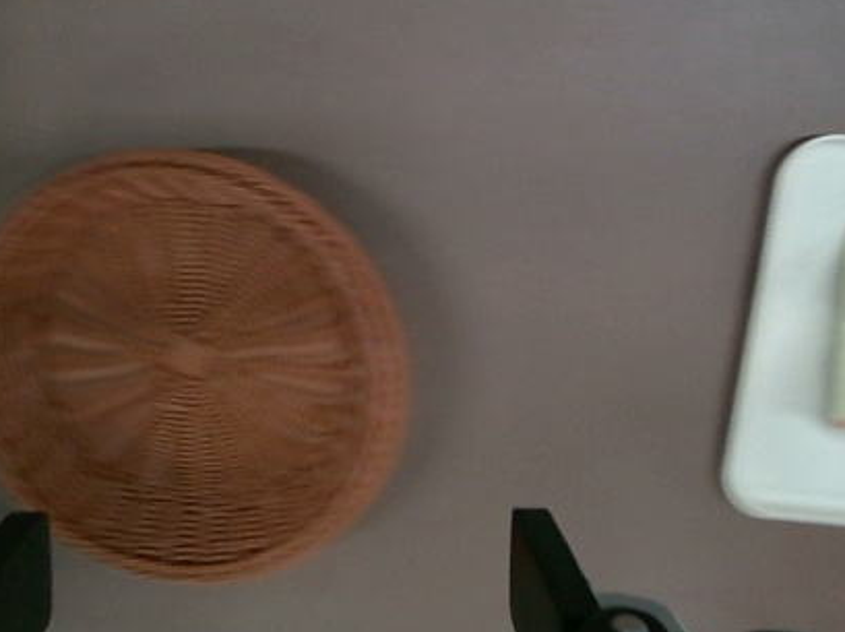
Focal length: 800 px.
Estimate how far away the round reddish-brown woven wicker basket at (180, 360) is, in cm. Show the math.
True size ~ 28.7 cm
Opposite edges: (2, 224), (368, 507)
Size in pixels = sqrt((368 - 2)**2 + (507 - 224)**2) = 463 px
Distance from the camera = focal length * true size / size in pixels = 800 * 28.7 / 463 = 49.6 cm
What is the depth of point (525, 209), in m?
0.525
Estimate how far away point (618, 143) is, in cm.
51.3
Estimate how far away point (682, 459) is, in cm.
54.9
